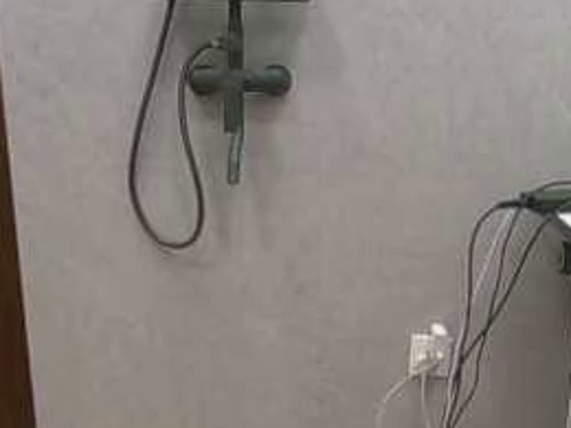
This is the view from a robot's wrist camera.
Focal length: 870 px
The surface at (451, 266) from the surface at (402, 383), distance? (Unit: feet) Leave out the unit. 0.9
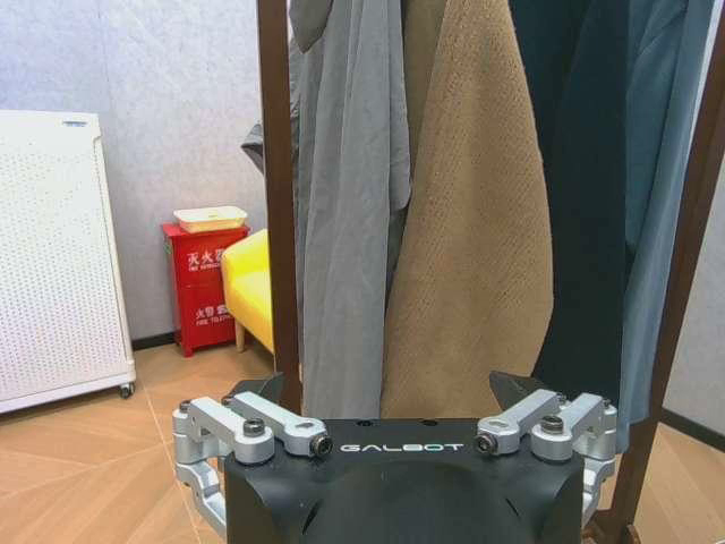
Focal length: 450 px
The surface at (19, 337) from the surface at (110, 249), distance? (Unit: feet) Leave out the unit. 1.2
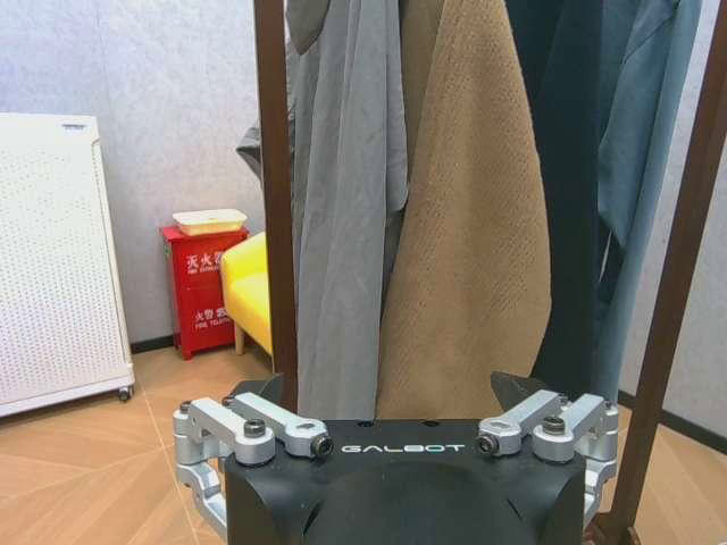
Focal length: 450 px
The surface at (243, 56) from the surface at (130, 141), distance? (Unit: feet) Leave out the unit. 1.8
